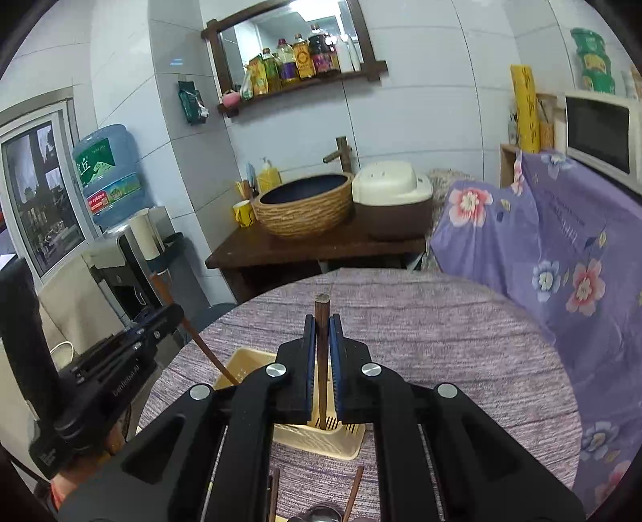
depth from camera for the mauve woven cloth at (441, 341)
Relative to the camera, the mauve woven cloth at (441, 341) sits at a depth of 37.1 cm.
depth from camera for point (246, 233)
Relative to the camera, point (246, 233) sits at a depth of 102.9 cm.
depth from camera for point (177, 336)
Relative to the camera, point (177, 336) sits at a depth of 89.1 cm.
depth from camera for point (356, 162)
Relative to the camera, point (356, 162) sits at a depth of 104.0 cm.
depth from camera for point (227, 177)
Relative to the camera, point (227, 177) sits at a depth of 106.2 cm.
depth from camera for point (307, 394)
Relative to the camera, point (307, 394) sits at a depth of 7.5 cm.
